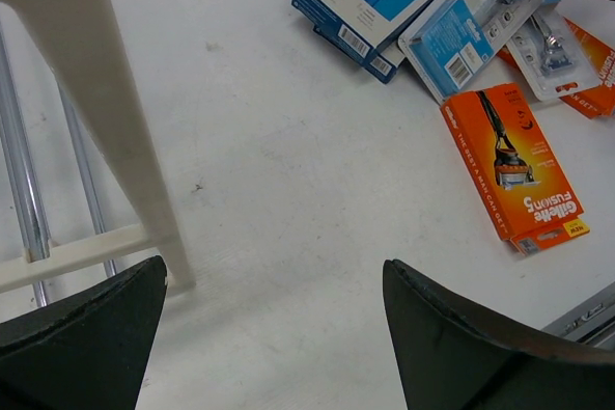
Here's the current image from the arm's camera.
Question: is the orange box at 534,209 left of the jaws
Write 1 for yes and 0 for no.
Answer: 0

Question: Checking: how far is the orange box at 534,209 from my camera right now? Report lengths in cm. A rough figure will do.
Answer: 45 cm

